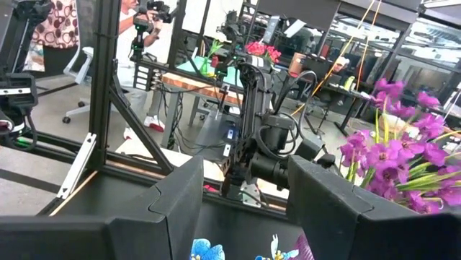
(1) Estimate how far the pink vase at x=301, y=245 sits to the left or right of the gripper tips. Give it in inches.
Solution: Right by 5.2 inches.
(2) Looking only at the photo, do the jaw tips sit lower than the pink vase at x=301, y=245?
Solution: No.
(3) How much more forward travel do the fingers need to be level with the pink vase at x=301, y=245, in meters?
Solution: Approx. 0.255 meters.
